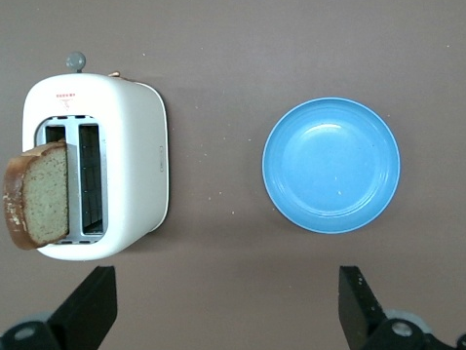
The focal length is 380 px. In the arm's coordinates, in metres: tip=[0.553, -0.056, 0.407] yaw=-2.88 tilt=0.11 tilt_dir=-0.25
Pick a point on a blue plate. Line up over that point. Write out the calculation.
Blue plate: at (330, 156)
Going straight down, the gripper lands at: (273, 163)
Gap right in the picture ≈ 0.086 m
Gap up in the picture ≈ 0.009 m
Picture right, in the arm's axes = (cos(yaw), sin(yaw)) = (cos(-2.88), sin(-2.88)) = (-0.966, -0.259)
Picture up, in the arm's axes = (-sin(yaw), cos(yaw)) = (0.259, -0.966)
Move = gap right * picture right + gap up * picture up = 0.086 * (-0.966, -0.259) + 0.009 * (0.259, -0.966) = (-0.081, -0.031) m
Goal = tip + move = (0.553, -0.056) + (-0.081, -0.031) = (0.472, -0.087) m
Length of the move = sqrt((-0.081)^2 + (-0.031)^2) = 0.087 m
Lined up to begin with (within 0.02 m)? 0.087 >= 0.02, so no
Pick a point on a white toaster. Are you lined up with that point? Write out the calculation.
White toaster: at (109, 119)
Going straight down, the gripper lands at: (273, 163)
Gap right in the picture ≈ -0.181 m
Gap up in the picture ≈ 0.069 m
Picture right, in the arm's axes = (cos(yaw), sin(yaw)) = (cos(-2.88), sin(-2.88)) = (-0.966, -0.259)
Picture up, in the arm's axes = (-sin(yaw), cos(yaw)) = (0.259, -0.966)
Move = gap right * picture right + gap up * picture up = -0.181 * (-0.966, -0.259) + 0.069 * (0.259, -0.966) = (0.193, -0.020) m
Goal = tip + move = (0.553, -0.056) + (0.193, -0.020) = (0.746, -0.076) m
Length of the move = sqrt(0.193^2 + (-0.020)^2) = 0.194 m
Lined up (within 0.02 m)? 0.194 >= 0.02, so no
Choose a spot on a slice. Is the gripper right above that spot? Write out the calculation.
Slice: at (36, 175)
Going straight down, the gripper lands at: (273, 163)
Gap right in the picture ≈ -0.235 m
Gap up in the picture ≈ 0.012 m (as if seen from straight overhead; perspective puts the point's pixel below the landing spot)
Picture right, in the arm's axes = (cos(yaw), sin(yaw)) = (cos(-2.88), sin(-2.88)) = (-0.966, -0.259)
Picture up, in the arm's axes = (-sin(yaw), cos(yaw)) = (0.259, -0.966)
Move = gap right * picture right + gap up * picture up = -0.235 * (-0.966, -0.259) + 0.012 * (0.259, -0.966) = (0.230, 0.049) m
Goal = tip + move = (0.553, -0.056) + (0.230, 0.049) = (0.783, -0.007) m
Length of the move = sqrt(0.230^2 + 0.049^2) = 0.235 m
Lined up (within 0.02 m)? 0.235 >= 0.02, so no
